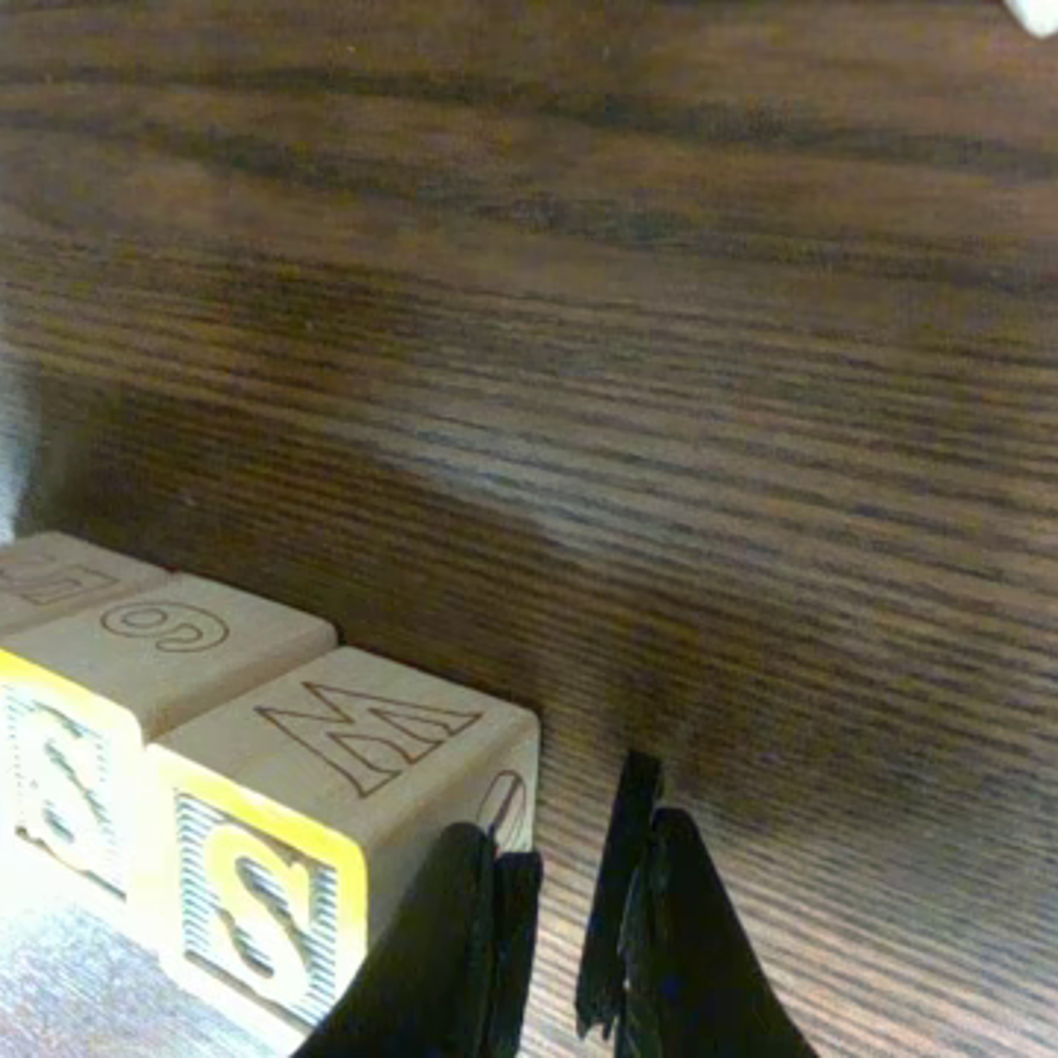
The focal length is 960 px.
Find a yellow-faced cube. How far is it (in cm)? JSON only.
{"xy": [312, 780], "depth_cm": 9.3}
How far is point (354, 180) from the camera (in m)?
0.107
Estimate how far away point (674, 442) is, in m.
0.094
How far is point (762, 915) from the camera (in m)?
0.100
